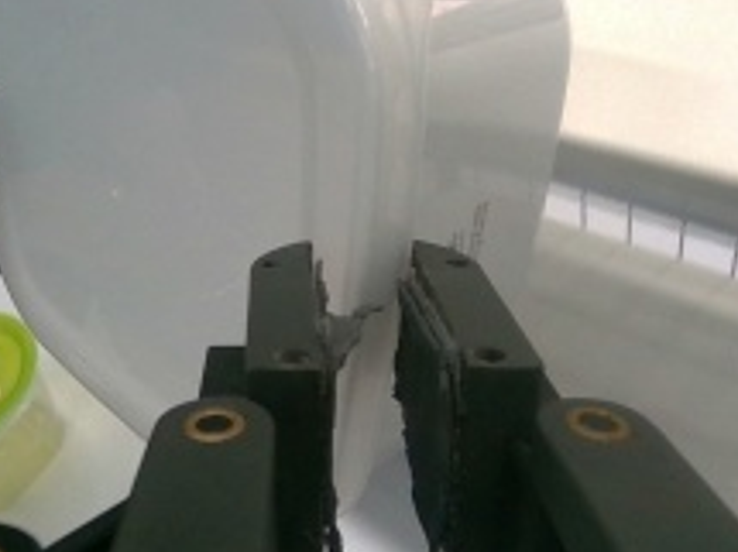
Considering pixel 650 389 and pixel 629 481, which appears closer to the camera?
pixel 629 481

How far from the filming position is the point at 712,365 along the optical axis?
335 mm

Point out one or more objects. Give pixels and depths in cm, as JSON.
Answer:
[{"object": "container", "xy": [204, 125], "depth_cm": 13.4}]

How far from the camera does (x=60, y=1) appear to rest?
0.15 metres

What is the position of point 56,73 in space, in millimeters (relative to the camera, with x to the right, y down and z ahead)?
(-72, -47, 164)

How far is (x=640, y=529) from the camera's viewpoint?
0.06 meters

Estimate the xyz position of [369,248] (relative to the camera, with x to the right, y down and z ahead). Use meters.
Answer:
(0.000, -0.004, 0.106)

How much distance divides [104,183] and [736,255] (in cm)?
32.4

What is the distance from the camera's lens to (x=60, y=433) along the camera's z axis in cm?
40.5

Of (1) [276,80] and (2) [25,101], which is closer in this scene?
(1) [276,80]

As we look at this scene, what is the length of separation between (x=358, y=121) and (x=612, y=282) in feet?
1.01

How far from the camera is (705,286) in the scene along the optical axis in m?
0.37

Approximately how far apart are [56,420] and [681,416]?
0.32 metres

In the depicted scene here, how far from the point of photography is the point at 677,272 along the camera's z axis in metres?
0.38

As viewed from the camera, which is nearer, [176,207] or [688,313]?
[176,207]

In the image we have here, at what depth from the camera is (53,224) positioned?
0.19 meters

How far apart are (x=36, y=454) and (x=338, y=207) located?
0.34m

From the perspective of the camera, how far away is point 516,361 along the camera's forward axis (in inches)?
3.01
